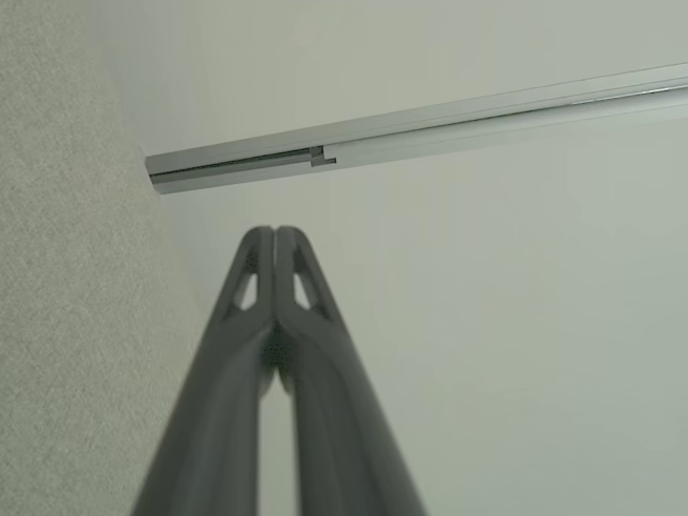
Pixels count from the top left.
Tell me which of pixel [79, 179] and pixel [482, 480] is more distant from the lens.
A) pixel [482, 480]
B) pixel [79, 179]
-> A
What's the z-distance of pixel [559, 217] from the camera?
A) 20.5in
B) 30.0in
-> B
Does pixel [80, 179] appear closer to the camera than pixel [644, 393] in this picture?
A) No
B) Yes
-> B
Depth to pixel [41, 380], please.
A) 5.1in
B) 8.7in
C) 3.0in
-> B
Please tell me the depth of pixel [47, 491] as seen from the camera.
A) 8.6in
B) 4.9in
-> A
